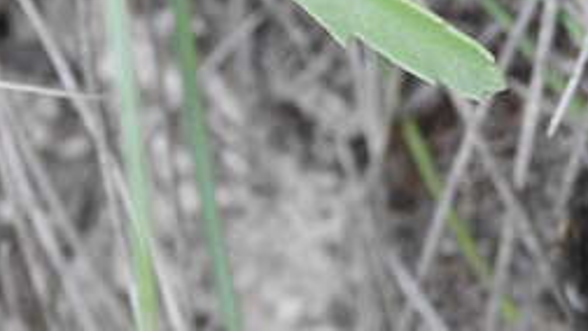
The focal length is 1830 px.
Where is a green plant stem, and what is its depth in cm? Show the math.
Pixel: (453, 217)
Endpoints: (402, 122), (512, 325)
Size in pixels = sqrt((512 - 402)^2 + (325 - 122)^2) = 231 px
Actual size ≈ 2.4 cm
Depth = focal length * actual size / size in pixels = 1830 * 2.4 / 231 = 19.0 cm
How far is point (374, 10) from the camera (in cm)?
13.2
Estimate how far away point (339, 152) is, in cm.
19.3
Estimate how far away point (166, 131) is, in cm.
19.6
